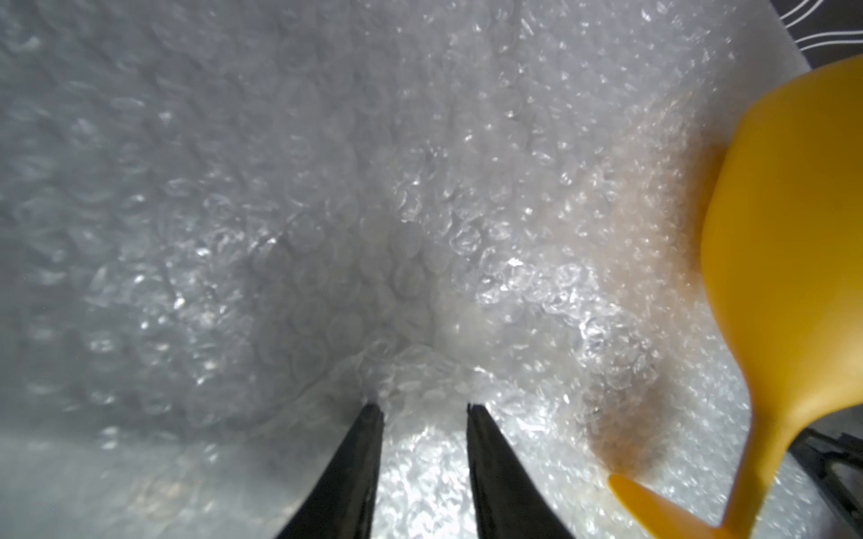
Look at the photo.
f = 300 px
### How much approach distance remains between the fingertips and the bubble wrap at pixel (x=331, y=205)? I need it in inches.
0.7 in.

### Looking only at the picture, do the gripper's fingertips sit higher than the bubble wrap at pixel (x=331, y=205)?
No.

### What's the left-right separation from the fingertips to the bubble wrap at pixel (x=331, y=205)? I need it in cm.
Left 2.6 cm.

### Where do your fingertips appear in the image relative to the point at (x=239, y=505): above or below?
Above.

